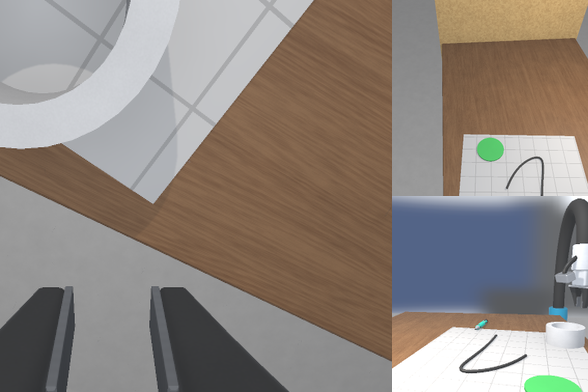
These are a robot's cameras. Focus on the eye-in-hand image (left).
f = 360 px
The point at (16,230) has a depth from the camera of 97.2 cm.
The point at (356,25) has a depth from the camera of 17.8 cm.
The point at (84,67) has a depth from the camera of 15.4 cm.
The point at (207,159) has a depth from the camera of 18.4 cm.
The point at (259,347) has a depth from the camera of 131.5 cm.
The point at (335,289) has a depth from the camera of 22.9 cm.
